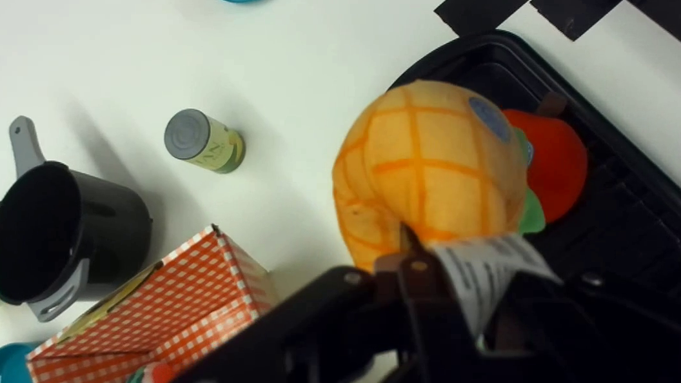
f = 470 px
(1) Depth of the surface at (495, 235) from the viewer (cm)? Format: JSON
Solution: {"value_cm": 13}
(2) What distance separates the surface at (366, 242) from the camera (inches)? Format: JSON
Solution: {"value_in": 6}
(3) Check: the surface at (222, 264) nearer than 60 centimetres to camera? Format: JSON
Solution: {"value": true}
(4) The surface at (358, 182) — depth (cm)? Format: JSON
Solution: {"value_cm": 15}
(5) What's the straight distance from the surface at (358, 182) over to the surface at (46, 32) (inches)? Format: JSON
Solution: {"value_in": 21}
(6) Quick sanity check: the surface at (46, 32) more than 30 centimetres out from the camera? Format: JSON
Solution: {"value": true}
